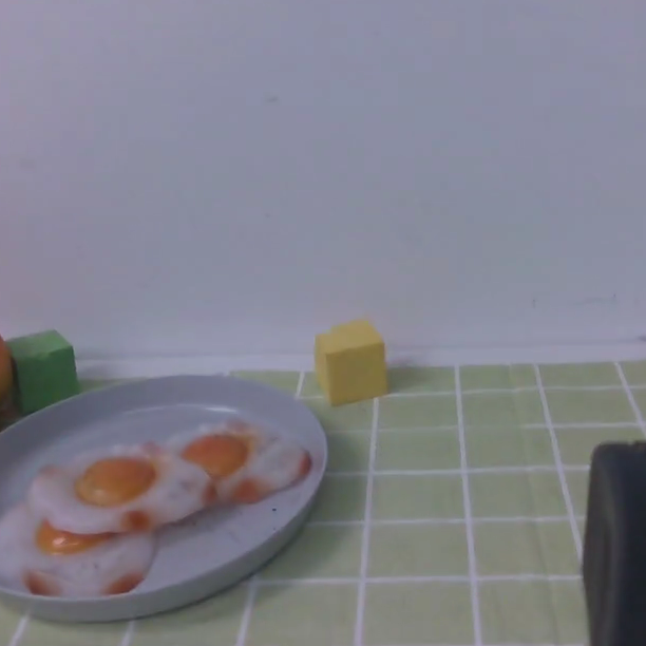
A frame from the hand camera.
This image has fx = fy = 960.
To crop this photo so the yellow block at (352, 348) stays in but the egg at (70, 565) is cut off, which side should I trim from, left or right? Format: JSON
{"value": "left"}
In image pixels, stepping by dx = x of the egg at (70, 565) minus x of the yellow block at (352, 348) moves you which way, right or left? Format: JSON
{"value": "left"}
